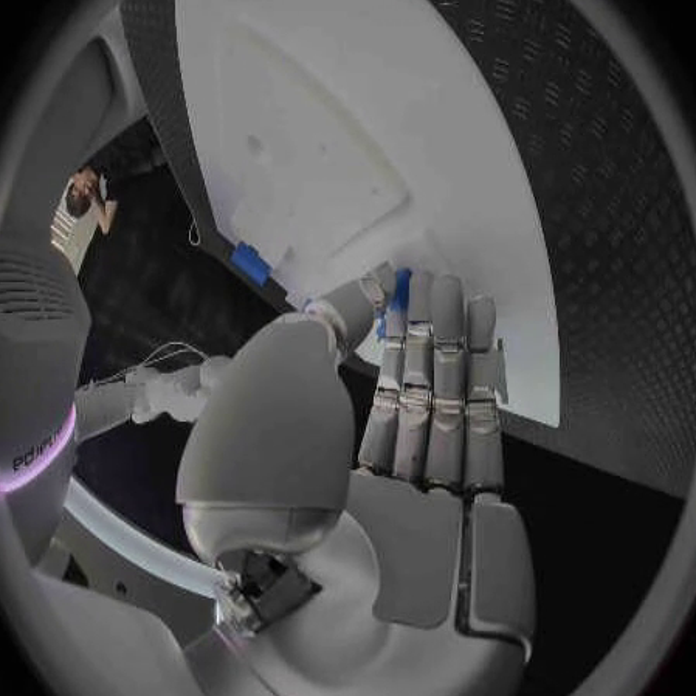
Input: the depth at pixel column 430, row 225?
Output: About 97 millimeters from the camera.
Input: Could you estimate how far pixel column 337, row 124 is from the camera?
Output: The camera is 71 millimeters from pixel column 337, row 124.
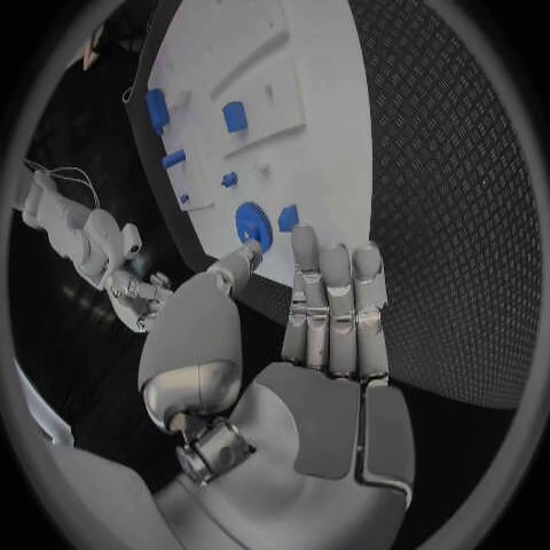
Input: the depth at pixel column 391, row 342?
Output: About 167 millimeters from the camera.
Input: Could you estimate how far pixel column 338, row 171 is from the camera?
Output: The camera is 112 millimeters from pixel column 338, row 171.
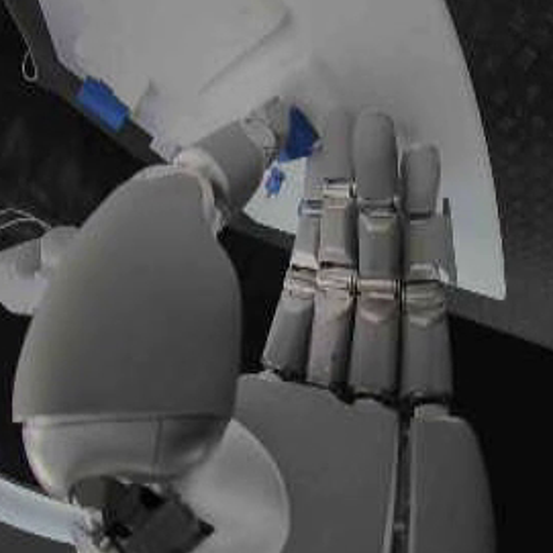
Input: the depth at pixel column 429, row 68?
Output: About 77 millimeters from the camera.
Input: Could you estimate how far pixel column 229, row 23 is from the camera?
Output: The camera is 90 millimeters from pixel column 229, row 23.
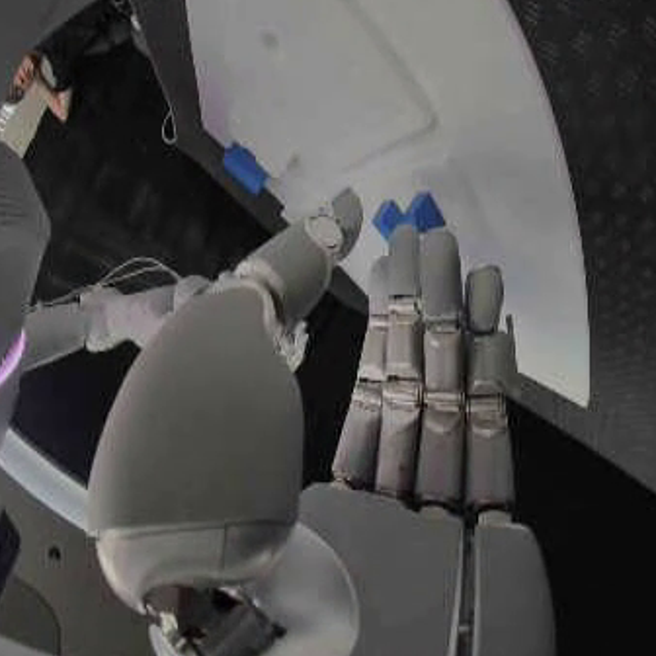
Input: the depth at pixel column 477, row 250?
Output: About 154 millimeters from the camera.
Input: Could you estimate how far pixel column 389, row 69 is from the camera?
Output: The camera is 91 millimeters from pixel column 389, row 69.
